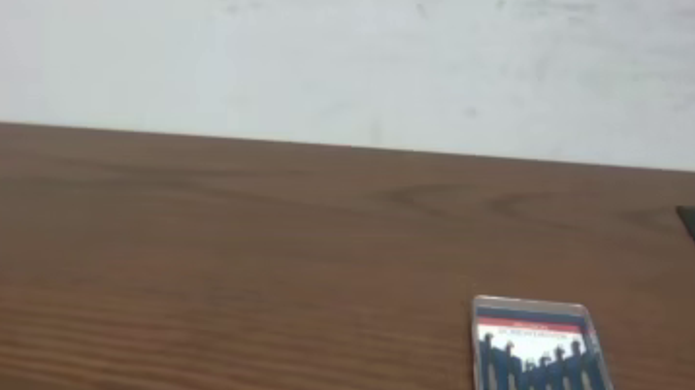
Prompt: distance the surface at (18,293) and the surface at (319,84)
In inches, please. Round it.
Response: about 12 inches

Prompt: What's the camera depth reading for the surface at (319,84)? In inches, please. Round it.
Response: about 24 inches

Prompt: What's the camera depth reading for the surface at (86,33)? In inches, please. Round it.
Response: about 24 inches

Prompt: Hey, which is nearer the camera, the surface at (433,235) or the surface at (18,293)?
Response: the surface at (18,293)

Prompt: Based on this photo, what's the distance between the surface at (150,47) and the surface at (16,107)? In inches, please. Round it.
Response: about 7 inches

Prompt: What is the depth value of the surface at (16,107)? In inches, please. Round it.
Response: about 26 inches

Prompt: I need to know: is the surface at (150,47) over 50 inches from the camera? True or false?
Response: false

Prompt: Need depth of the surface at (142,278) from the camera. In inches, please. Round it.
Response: about 17 inches

